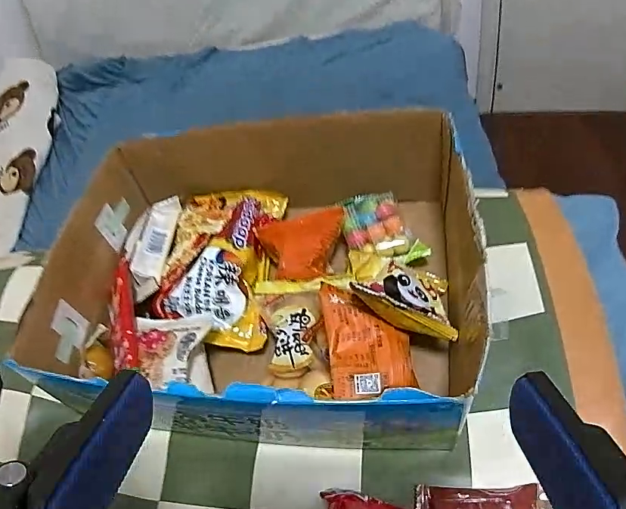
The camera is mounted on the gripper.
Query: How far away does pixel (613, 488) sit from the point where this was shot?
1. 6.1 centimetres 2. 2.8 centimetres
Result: 1. 6.1 centimetres
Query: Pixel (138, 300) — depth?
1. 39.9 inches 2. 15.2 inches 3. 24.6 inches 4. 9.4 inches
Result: 2. 15.2 inches
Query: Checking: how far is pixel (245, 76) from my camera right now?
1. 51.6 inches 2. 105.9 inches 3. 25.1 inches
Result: 1. 51.6 inches
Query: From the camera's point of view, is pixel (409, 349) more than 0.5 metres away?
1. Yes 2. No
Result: 2. No
